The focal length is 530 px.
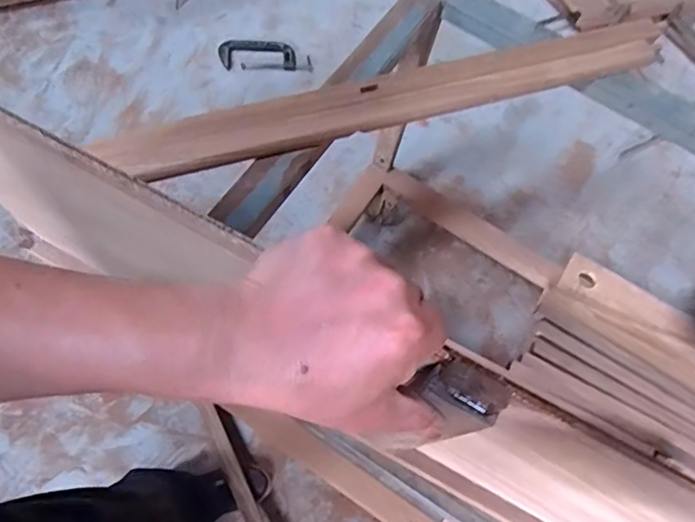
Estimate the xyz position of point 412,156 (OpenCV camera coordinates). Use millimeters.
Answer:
(194, -310, 1569)

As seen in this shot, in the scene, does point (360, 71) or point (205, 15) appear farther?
point (205, 15)

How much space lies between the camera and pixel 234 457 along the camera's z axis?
3.620 feet

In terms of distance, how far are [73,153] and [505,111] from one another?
159.1 centimetres

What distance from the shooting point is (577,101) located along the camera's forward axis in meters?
1.639

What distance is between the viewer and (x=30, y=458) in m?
1.143

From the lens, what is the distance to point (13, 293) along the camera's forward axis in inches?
9.23

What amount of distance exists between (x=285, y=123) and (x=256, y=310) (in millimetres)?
492

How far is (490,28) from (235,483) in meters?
0.972

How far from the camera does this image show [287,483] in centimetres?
119.0

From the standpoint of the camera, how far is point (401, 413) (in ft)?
0.894

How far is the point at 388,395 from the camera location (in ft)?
0.858

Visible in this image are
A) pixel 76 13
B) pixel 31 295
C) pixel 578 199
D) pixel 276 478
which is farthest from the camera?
pixel 76 13

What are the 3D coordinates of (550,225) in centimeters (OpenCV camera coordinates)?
(57.2, -9.9, 148.6)

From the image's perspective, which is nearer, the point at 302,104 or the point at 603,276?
the point at 302,104

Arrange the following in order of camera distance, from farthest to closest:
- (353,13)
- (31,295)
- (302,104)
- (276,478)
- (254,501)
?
(353,13), (276,478), (254,501), (302,104), (31,295)

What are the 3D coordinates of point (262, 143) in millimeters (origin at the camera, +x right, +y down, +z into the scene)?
(-108, -149, 671)

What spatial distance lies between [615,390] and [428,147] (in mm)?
869

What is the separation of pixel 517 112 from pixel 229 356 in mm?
1673

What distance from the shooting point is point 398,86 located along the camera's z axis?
72.0 cm

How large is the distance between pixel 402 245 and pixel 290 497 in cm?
69.6

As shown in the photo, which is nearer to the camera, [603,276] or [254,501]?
[254,501]

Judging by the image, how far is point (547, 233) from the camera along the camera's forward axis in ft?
4.884
